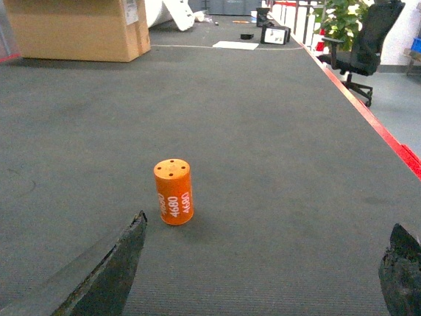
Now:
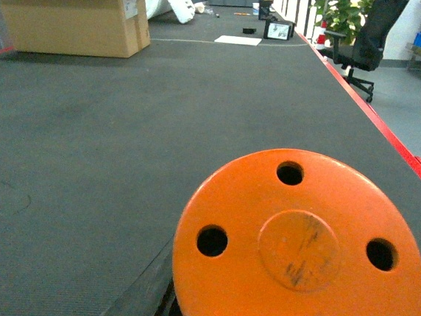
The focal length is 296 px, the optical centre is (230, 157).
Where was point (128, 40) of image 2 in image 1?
[129, 45]
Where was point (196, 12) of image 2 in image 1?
[196, 20]
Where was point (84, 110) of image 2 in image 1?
[86, 107]
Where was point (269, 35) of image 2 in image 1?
[266, 40]
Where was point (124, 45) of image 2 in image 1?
[125, 50]
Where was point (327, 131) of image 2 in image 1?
[319, 124]
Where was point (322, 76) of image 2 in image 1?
[316, 75]
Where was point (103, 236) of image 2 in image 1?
[102, 214]
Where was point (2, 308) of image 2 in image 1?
[9, 273]
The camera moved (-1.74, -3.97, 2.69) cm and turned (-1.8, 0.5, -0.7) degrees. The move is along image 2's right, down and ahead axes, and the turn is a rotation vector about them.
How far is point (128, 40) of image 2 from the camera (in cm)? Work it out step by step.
In image 1: (129, 45)
Lens distortion: small
Corrected for the turn = (129, 45) rotated by (1.8, -0.5, 0.7) degrees = (126, 33)
Shift in y = 33 - 40 = -7 px, too small to triangulate
Depth by eye ≈ 110.1 cm
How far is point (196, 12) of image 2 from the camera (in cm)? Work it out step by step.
In image 1: (196, 20)
Lens distortion: small
Corrected for the turn = (196, 20) rotated by (1.8, -0.5, 0.7) degrees = (195, 8)
Shift in y = 8 - 12 = -4 px, too small to triangulate
Depth by eye ≈ 224.4 cm
